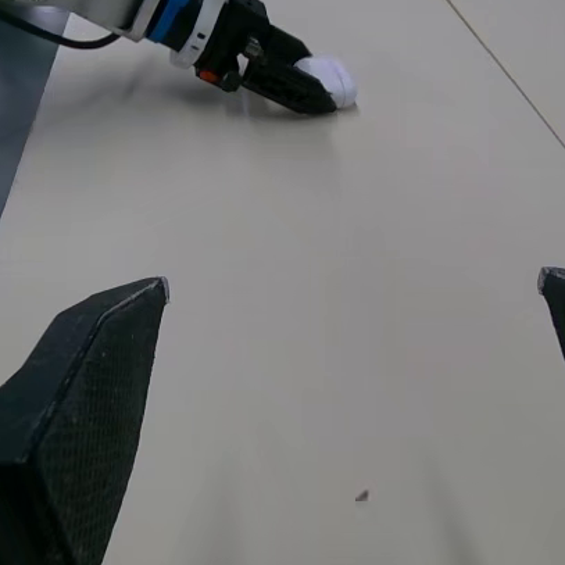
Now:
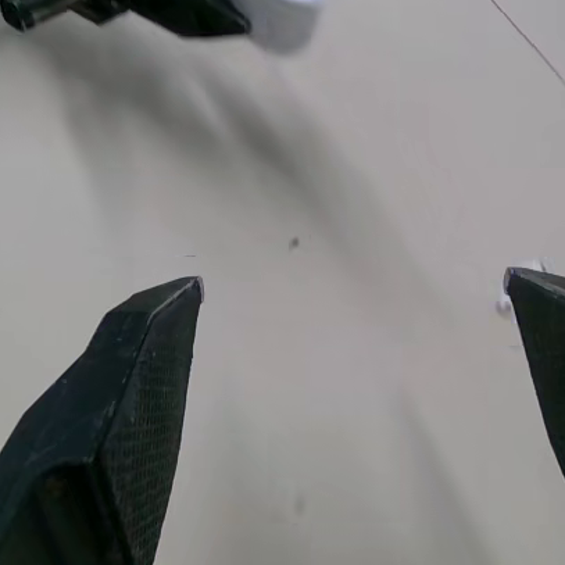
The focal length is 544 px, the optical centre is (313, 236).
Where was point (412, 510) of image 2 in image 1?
out of view
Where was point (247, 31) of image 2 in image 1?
moved
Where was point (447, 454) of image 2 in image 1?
out of view
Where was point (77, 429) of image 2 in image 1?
on the gripper
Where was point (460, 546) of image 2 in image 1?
out of view
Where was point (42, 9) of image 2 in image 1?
moved
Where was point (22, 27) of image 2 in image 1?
moved
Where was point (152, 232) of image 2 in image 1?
[222, 483]
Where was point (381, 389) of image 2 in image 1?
out of view
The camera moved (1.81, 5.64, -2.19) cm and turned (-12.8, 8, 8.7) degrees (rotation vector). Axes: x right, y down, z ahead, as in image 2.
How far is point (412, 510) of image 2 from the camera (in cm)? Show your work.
In image 1: out of view, so can't triangulate
Depth ≈ 19.5 cm
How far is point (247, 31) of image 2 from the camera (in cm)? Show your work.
In image 1: it moved, so can't triangulate
Depth ≈ 21.0 cm
